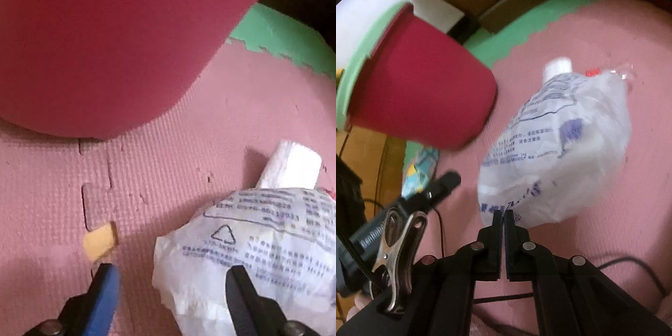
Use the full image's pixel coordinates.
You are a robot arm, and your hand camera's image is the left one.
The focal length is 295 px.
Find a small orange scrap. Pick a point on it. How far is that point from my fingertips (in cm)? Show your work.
Where the fingertips would meet: at (169, 273), depth ≈ 13.1 cm
Small orange scrap: at (100, 241), depth ≈ 19.0 cm
Forward = object depth - fingertip depth = 19.0 - 13.1 = 5.9 cm
Right of the fingertips ≈ -4.6 cm
Down from the fingertips ≈ -0.5 cm
Total distance = √(forward² + right² + down²) = √(5.9² + (-4.6)² + (-0.5)²) = 7.5 cm
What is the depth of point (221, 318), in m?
0.141
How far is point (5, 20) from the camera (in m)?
0.099
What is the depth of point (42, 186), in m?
0.190
